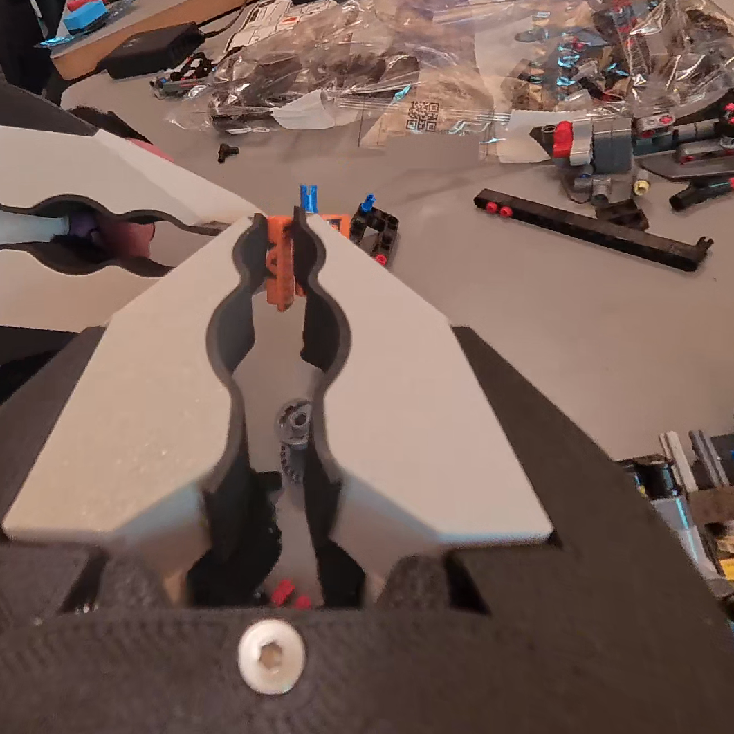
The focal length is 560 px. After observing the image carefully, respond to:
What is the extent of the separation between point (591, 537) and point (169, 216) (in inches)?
4.90

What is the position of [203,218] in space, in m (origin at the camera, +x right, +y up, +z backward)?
(-0.047, 0.043, -0.145)

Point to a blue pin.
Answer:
(307, 194)

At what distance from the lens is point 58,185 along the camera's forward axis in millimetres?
148

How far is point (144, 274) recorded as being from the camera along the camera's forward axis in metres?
0.15

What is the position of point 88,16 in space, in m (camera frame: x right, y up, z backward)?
(-0.377, 0.474, -0.630)

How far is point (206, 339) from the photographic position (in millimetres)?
88

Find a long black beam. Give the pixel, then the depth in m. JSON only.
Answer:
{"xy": [592, 230], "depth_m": 0.261}

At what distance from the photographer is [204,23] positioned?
638mm

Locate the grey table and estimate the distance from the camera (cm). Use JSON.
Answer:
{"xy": [549, 326], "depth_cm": 24.4}

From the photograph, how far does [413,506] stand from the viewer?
0.236 ft

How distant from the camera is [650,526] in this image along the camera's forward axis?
0.07 metres

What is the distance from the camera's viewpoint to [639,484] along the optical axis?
0.17 m

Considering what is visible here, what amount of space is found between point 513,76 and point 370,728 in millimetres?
325

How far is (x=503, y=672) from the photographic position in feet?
0.19

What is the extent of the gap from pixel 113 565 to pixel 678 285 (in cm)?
24.3

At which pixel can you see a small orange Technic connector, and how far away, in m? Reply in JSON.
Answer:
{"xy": [277, 265], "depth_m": 0.139}
